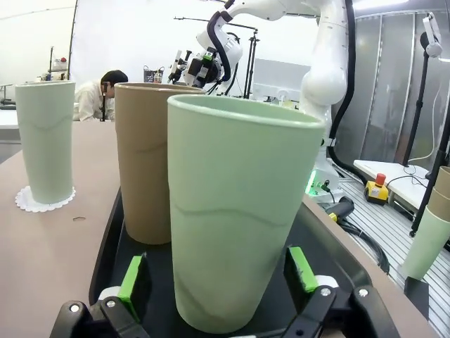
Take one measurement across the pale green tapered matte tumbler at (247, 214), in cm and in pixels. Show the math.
Physical size ≈ 6.4 cm
Edges: (171, 214), (295, 214)
Size in pixels = 295 − 171 = 124 px
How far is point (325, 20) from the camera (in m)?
0.59
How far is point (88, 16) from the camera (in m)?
2.34
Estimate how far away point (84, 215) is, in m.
0.29
